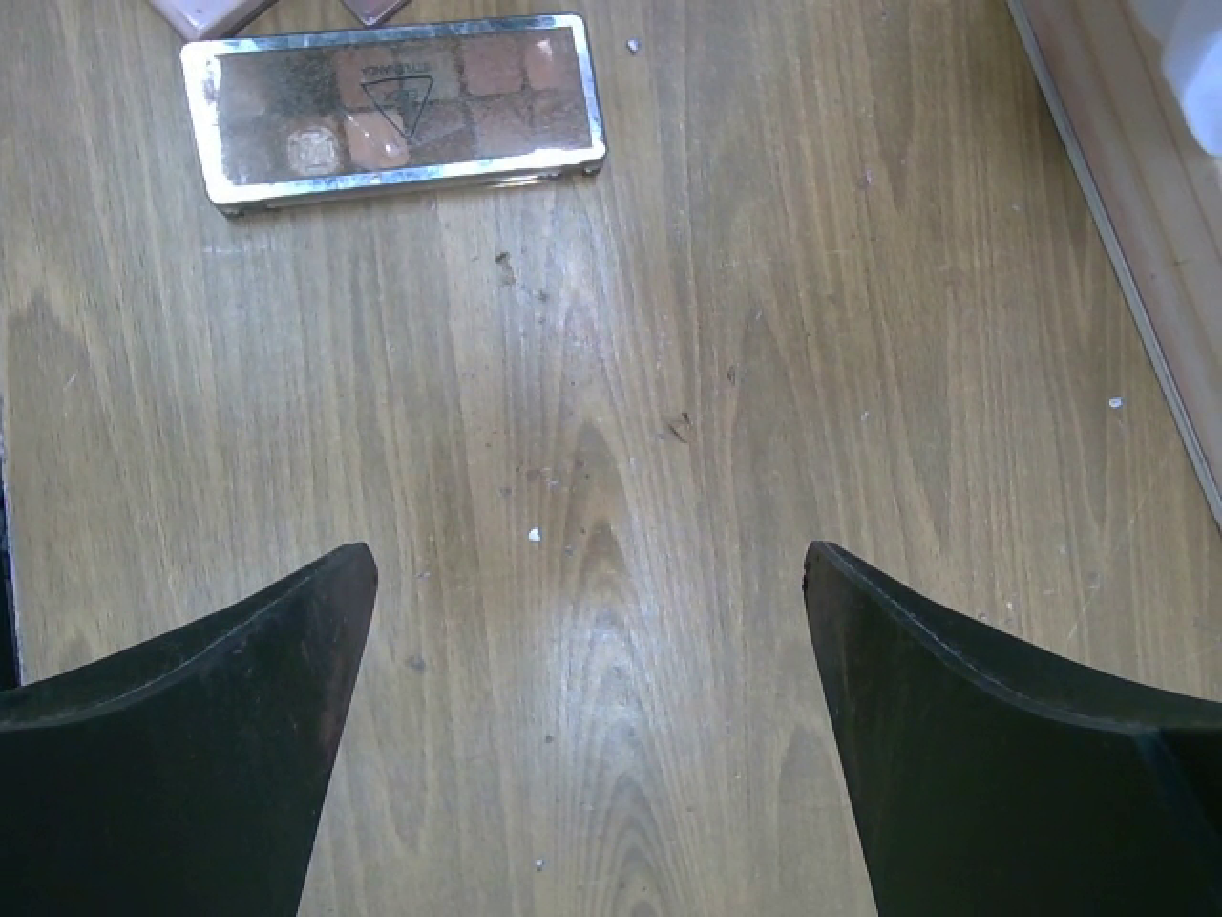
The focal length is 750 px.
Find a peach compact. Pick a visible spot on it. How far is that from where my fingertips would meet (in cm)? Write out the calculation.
Where the fingertips would meet: at (585, 562), depth ≈ 14.9 cm
Peach compact: at (316, 115), depth ≈ 24.0 cm
Forward = object depth − fingertip depth = 24.0 − 14.9 = 9.1 cm
Right of the fingertips ≈ -9.1 cm
Down from the fingertips ≈ -13.2 cm
Total distance = √(forward² + right² + down²) = √(9.1² + (-9.1)² + (-13.2)²) = 18.4 cm
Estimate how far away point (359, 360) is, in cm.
25.0
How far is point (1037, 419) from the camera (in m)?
0.30
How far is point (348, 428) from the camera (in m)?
0.25
